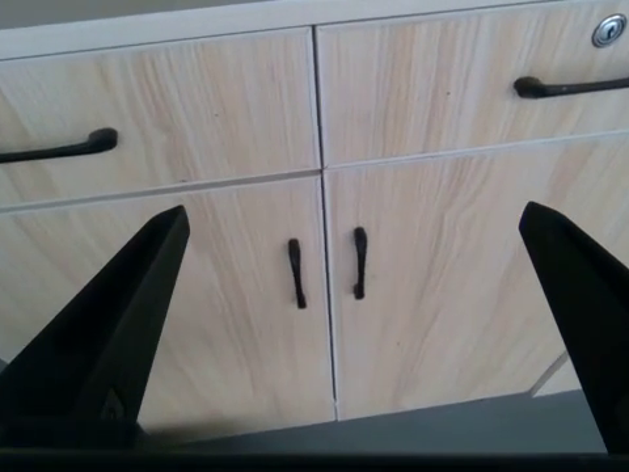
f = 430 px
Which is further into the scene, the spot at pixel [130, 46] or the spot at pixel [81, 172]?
The spot at pixel [81, 172]

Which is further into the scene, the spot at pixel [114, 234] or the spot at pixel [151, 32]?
The spot at pixel [114, 234]

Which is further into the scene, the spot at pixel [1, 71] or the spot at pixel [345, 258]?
The spot at pixel [345, 258]

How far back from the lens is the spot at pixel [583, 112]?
Approx. 0.435 m

